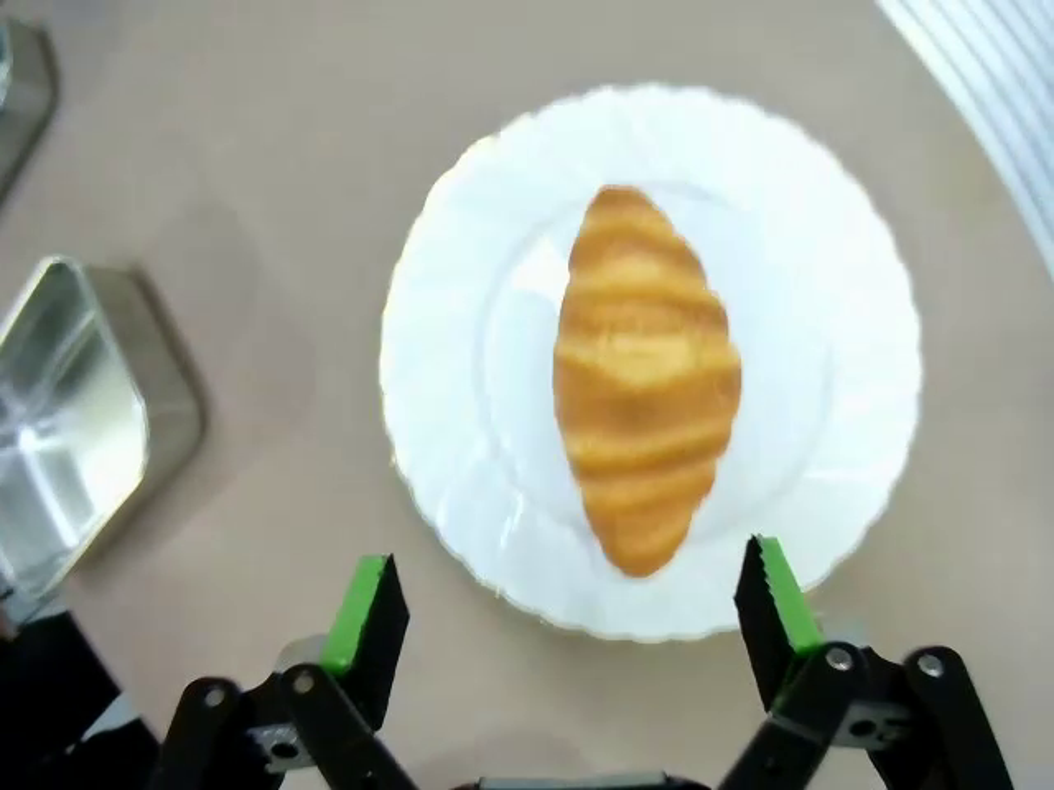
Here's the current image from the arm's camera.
Judging from the image, the croissant is about 14.2 cm long.
Edge to edge, the croissant spans 6.6 cm.
Ranking the small shallow rectangular stainless-steel tray at x=101, y=415 and the croissant by depth, the farther comes out as the small shallow rectangular stainless-steel tray.
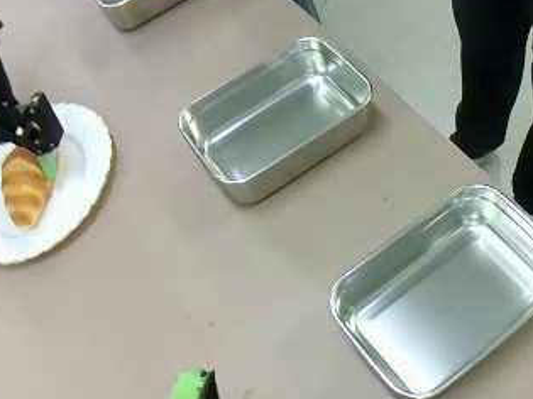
Judging from the image, the small shallow rectangular stainless-steel tray at x=276, y=120 is about 18.7 cm long.
